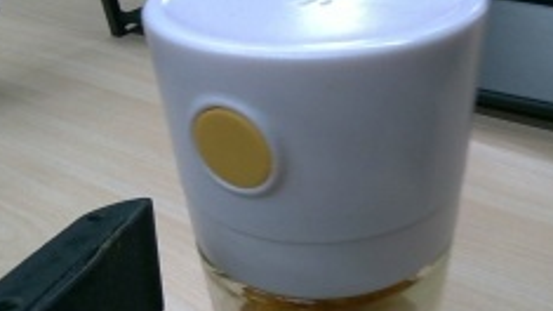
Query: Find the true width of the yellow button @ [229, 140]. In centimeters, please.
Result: 1.6
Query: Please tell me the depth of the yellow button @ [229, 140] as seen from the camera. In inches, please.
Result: 3.5
